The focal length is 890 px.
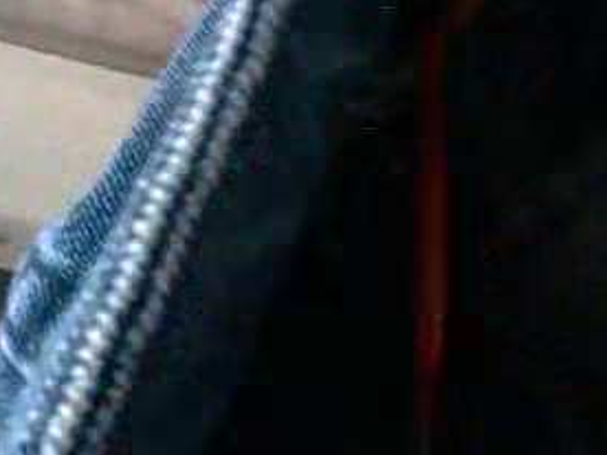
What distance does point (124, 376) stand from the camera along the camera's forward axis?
0.057 m

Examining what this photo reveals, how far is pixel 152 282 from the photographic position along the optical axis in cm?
5.7

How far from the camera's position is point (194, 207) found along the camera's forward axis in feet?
0.189

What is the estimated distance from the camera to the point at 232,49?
0.190 ft

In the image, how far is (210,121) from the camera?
5.8 cm

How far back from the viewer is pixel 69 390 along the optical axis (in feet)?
0.186

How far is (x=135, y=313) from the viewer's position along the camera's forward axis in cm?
5.7

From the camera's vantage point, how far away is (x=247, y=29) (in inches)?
2.28
